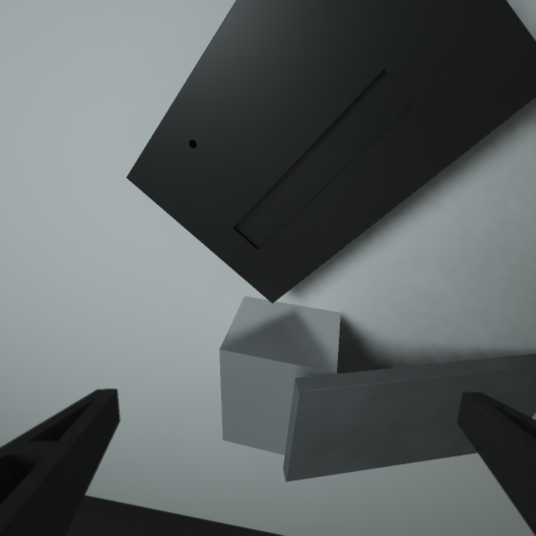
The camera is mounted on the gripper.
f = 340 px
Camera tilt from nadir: 34°
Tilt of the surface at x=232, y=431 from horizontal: 0°
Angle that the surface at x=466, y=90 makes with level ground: 0°
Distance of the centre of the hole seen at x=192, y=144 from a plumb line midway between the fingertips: 8.7 cm
